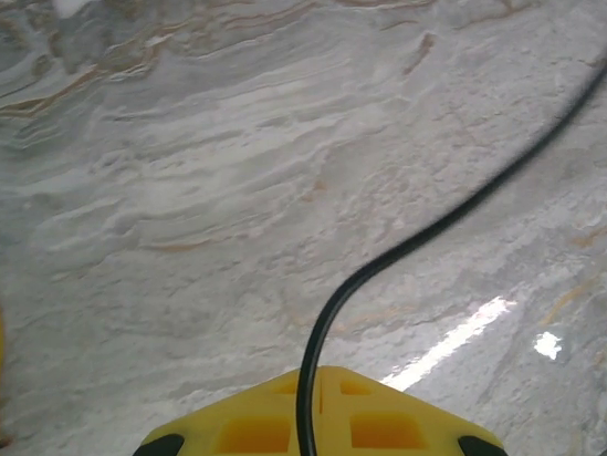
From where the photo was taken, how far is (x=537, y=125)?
19.9 cm

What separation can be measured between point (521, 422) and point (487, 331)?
0.04 m

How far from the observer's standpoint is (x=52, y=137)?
0.569 ft

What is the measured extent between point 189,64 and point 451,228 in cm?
13.3

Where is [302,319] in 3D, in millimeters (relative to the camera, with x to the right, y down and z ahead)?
(0, 38, 179)

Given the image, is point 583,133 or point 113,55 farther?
point 583,133

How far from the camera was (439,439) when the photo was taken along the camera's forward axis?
0.203ft

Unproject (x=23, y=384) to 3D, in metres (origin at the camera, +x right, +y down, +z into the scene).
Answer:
(-0.106, 0.059, 0.165)

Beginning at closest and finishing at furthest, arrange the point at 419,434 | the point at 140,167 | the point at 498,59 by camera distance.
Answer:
1. the point at 419,434
2. the point at 140,167
3. the point at 498,59

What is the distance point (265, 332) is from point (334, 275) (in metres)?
0.04

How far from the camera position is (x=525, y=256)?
19.3cm

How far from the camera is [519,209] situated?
194 mm

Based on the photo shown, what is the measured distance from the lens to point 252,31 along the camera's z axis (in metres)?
0.19

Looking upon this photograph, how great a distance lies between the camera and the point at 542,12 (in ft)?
0.67

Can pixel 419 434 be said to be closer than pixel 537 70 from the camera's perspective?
Yes

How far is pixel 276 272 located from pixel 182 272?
3.8 cm

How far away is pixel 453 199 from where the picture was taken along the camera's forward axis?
191 millimetres

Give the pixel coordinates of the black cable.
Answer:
(452,215)
